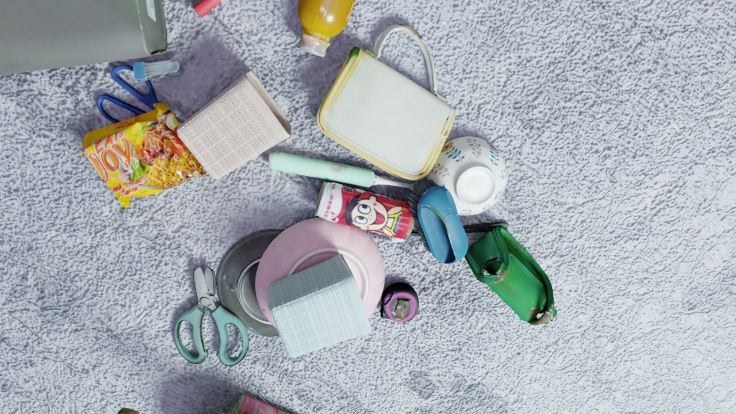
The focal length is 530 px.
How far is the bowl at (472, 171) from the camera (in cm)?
73.2
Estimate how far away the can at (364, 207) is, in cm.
73.6
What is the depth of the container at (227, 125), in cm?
66.4
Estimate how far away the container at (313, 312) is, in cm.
69.0
